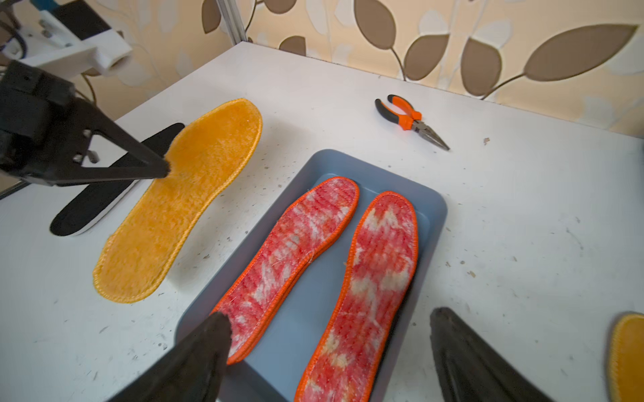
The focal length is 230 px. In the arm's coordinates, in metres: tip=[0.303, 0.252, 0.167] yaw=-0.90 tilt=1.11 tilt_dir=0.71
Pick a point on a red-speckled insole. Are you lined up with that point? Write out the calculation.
Red-speckled insole: pixel (338, 376)
Spot straight below the gripper: (338, 354)
Gap right in the picture ≈ -0.001 m
Gap up in the picture ≈ -0.014 m
Picture right, in the arm's axes = (cos(yaw), sin(yaw)) = (cos(-0.90), sin(-0.90)) = (0.622, -0.783)
Picture up, in the arm's axes = (-sin(yaw), cos(yaw)) = (0.783, 0.622)
Move = gap right × picture right + gap up × picture up = -0.001 × (0.622, -0.783) + (-0.014) × (0.783, 0.622) = (-0.012, -0.008) m
New position = tip + move = (0.303, 0.252) + (-0.012, -0.008) = (0.291, 0.244) m
Length of the move = √((-0.012)² + (-0.008)²) = 0.014 m
Lined up (within 0.02 m)? 0.014 < 0.02, so yes
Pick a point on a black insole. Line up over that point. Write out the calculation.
Black insole: pixel (84, 208)
Spot straight below the gripper: (338, 354)
Gap right in the picture ≈ -0.386 m
Gap up in the picture ≈ 0.173 m
Picture right, in the arm's axes = (cos(yaw), sin(yaw)) = (cos(-0.90), sin(-0.90)) = (0.622, -0.783)
Picture up, in the arm's axes = (-sin(yaw), cos(yaw)) = (0.783, 0.622)
Move = gap right × picture right + gap up × picture up = -0.386 × (0.622, -0.783) + 0.173 × (0.783, 0.622) = (-0.105, 0.410) m
New position = tip + move = (0.303, 0.252) + (-0.105, 0.410) = (0.198, 0.662) m
Length of the move = √((-0.105)² + 0.410²) = 0.423 m
Lined up to begin with (within 0.02 m)? 0.423 ≥ 0.02, so no
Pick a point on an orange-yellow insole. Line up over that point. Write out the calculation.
Orange-yellow insole: pixel (211, 149)
Spot straight below the gripper: (338, 354)
Gap right in the picture ≈ -0.145 m
Gap up in the picture ≈ 0.184 m
Picture right, in the arm's axes = (cos(yaw), sin(yaw)) = (cos(-0.90), sin(-0.90)) = (0.622, -0.783)
Picture up, in the arm's axes = (-sin(yaw), cos(yaw)) = (0.783, 0.622)
Move = gap right × picture right + gap up × picture up = -0.145 × (0.622, -0.783) + 0.184 × (0.783, 0.622) = (0.054, 0.228) m
New position = tip + move = (0.303, 0.252) + (0.054, 0.228) = (0.357, 0.480) m
Length of the move = √(0.054² + 0.228²) = 0.234 m
Lined up to begin with (within 0.02 m)? 0.234 ≥ 0.02, so no
